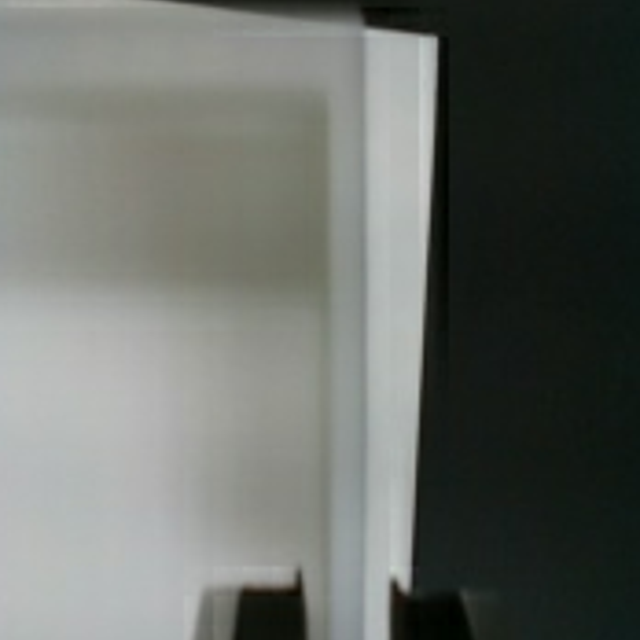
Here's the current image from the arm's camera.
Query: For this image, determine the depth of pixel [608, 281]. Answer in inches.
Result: Roughly 7.3 in.
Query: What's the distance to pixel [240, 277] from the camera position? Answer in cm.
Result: That's 14.1 cm.
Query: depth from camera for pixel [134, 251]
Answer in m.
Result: The depth is 0.140 m.
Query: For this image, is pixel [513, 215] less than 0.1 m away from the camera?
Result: No.
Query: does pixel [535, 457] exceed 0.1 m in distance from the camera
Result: Yes.
